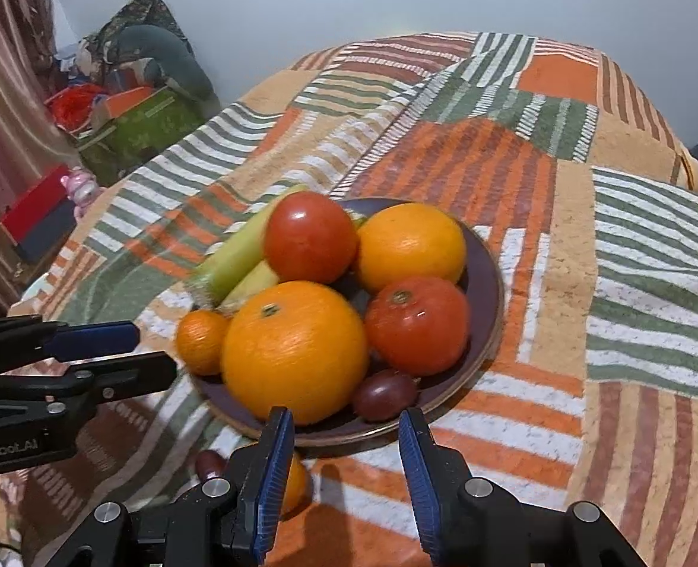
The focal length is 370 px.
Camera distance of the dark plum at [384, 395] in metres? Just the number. 0.146
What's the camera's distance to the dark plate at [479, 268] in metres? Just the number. 0.209
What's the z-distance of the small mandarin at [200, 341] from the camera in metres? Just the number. 0.180
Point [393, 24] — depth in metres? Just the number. 1.091
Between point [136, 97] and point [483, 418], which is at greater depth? point [136, 97]
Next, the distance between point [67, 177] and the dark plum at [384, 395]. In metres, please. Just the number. 1.110
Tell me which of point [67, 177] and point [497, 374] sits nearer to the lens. point [497, 374]
